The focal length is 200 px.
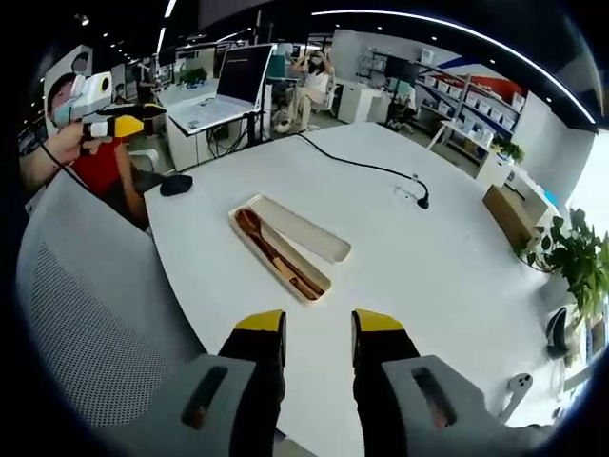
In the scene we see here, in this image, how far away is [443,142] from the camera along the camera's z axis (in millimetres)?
3801

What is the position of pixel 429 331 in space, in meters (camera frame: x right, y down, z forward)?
(0.198, 0.189, 0.267)

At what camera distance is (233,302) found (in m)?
0.28

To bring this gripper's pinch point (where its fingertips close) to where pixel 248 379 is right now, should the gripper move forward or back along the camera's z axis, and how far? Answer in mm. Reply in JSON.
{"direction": "back", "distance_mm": 80}

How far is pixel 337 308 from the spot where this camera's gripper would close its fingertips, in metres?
0.18

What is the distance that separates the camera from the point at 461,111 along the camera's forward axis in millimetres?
3428

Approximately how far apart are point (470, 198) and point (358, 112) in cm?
330.3

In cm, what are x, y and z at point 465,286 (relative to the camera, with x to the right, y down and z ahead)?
(33.6, 14.2, 33.8)

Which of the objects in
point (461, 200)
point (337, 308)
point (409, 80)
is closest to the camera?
point (337, 308)

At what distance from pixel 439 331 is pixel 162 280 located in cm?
50.8

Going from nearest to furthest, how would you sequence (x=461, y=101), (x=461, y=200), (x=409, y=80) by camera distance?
1. (x=461, y=200)
2. (x=409, y=80)
3. (x=461, y=101)

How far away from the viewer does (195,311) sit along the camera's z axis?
0.25 meters

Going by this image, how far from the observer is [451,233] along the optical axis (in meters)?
0.45

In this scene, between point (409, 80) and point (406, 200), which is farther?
point (409, 80)

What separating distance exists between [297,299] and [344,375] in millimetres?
140

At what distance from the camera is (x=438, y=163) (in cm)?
80.1

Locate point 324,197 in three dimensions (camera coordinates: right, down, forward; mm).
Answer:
(24, -59, 479)

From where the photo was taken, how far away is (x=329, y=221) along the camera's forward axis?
0.42 m

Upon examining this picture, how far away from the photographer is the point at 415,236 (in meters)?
0.43

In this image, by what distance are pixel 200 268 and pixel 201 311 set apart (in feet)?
0.27

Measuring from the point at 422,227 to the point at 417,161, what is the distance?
43.4 cm

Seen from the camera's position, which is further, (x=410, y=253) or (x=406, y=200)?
(x=406, y=200)

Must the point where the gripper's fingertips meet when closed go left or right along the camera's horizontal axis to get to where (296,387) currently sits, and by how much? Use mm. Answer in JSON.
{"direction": "left", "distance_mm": 36}

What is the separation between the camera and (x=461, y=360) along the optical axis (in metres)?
0.22

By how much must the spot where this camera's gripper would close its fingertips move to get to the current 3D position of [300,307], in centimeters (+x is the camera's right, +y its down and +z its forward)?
(-3.3, 7.5, 15.8)

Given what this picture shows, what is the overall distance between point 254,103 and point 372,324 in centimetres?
70.0

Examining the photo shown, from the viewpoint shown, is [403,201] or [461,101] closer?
[403,201]
